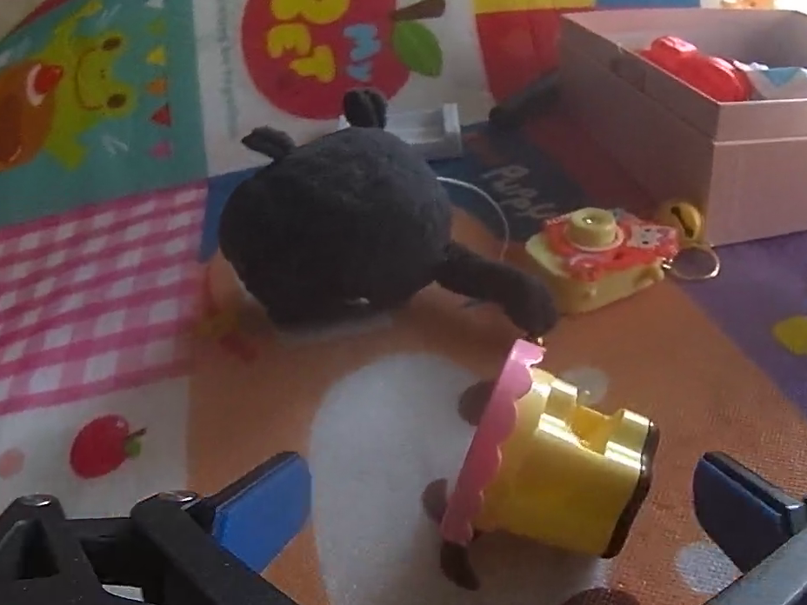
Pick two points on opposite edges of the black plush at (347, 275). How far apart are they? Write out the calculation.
Actual span ≈ 8.4 cm
Edges: (286, 328), (446, 192)
Span in the image = √((446 − 286)² + (328 − 192)²) = 210 px
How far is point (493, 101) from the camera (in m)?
0.45
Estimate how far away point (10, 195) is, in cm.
34.1
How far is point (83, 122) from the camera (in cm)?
36.0
